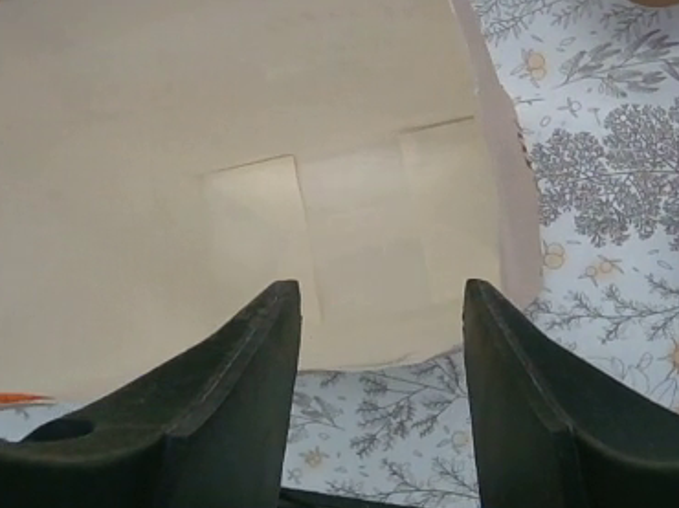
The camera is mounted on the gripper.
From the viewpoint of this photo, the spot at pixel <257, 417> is 11 cm away.
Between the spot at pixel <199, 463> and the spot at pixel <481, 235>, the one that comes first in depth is the spot at pixel <199, 463>.
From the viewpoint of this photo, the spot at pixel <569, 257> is 42 cm away.
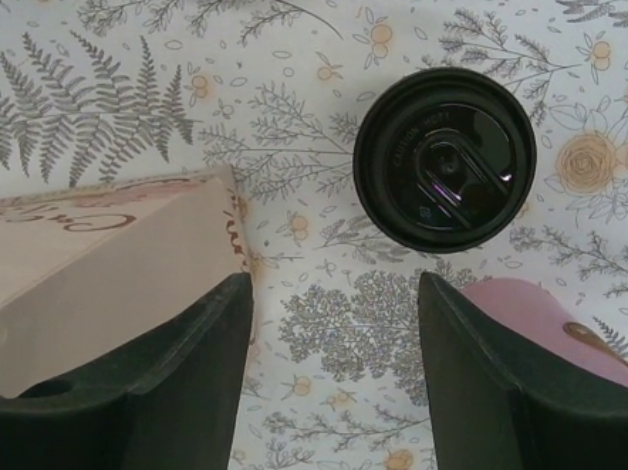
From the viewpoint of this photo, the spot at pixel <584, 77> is 34 cm away.
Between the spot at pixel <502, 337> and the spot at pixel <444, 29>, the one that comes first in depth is the spot at pixel <502, 337>.
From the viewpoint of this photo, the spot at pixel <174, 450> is 8 cm away.
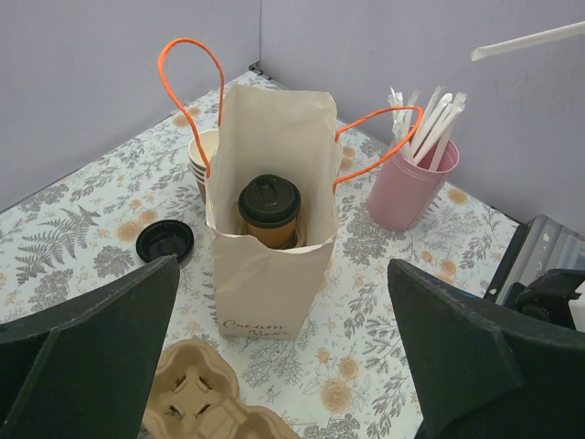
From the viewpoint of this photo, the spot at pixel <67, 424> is 8 cm away.
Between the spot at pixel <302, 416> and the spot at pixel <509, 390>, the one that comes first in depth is the spot at pixel <509, 390>.
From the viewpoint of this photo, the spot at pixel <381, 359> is 51 cm away.
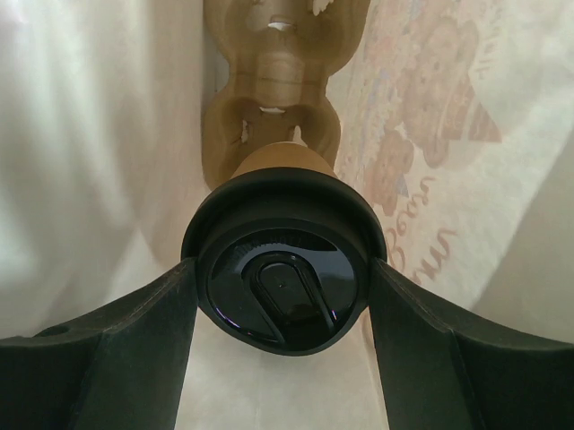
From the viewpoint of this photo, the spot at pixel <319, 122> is 28 cm away.
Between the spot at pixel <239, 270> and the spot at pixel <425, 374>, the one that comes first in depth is the spot at pixel <425, 374>.
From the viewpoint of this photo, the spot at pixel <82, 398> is 6 cm away.
